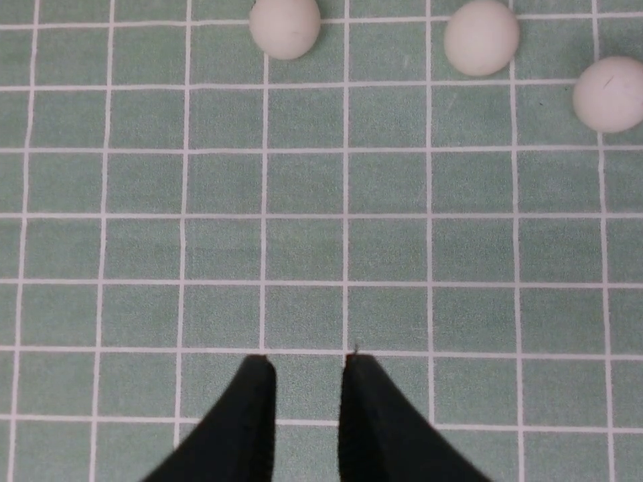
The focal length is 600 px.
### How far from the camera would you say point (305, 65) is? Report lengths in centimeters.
about 36.2cm

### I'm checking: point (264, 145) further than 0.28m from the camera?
yes

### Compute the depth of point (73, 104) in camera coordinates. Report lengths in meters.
about 0.362m

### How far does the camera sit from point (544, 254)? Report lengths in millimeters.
about 347mm

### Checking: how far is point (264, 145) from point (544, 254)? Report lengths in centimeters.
about 17.1cm

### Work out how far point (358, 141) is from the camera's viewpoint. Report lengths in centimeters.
about 35.6cm

